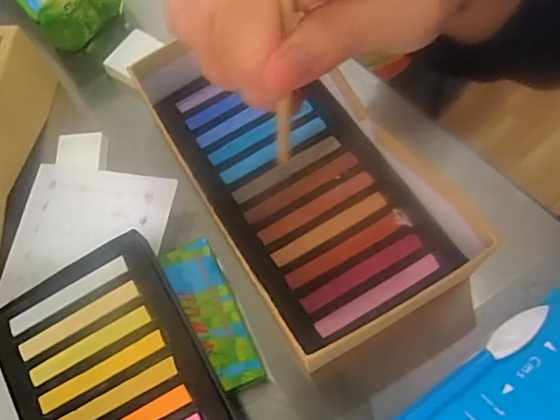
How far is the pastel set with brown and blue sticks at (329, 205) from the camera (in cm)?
23.9
